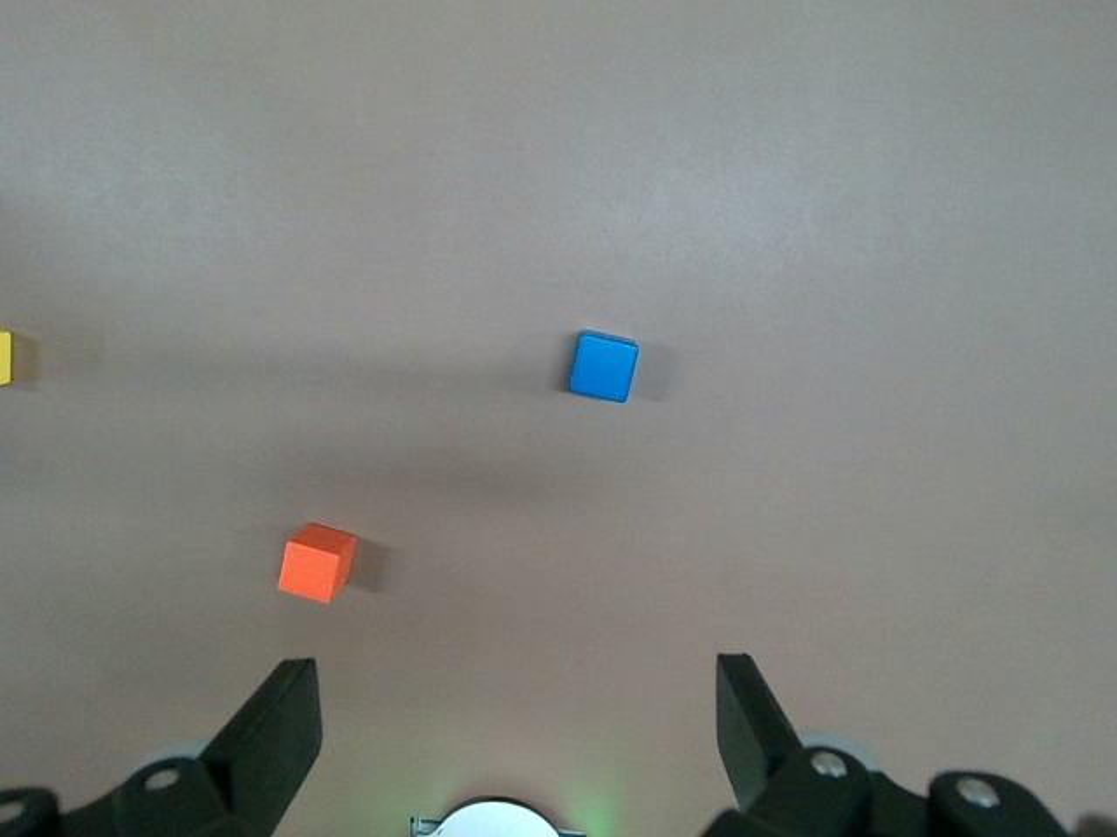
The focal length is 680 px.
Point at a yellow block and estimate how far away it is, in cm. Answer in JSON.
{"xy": [6, 335], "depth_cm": 61.7}
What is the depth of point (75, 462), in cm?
64.8
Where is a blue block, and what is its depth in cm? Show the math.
Position in the image: (603, 374)
Endpoints: (598, 396), (610, 335)
Size in pixels = √((610 − 598)² + (396 − 335)²) = 62 px
True size ≈ 5.2 cm
Depth = focal length × true size / size in pixels = 680 × 5.2 / 62 = 57.0 cm
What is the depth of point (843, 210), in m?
0.568
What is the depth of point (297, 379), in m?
0.622
